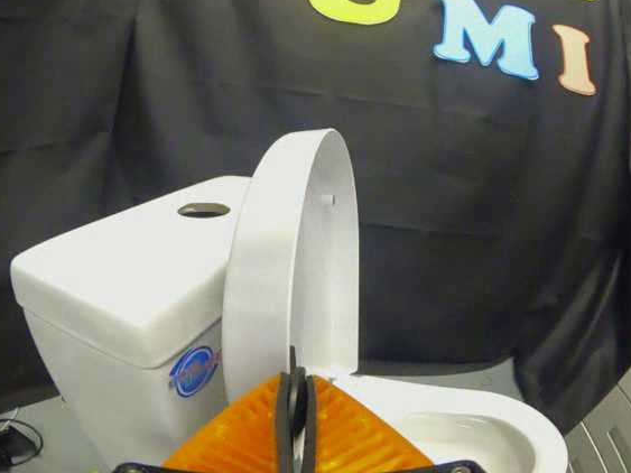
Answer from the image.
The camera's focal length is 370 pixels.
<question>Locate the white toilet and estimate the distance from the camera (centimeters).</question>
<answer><138, 303>, 14.9 centimetres</answer>
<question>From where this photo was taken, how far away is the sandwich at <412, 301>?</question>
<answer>not visible</answer>
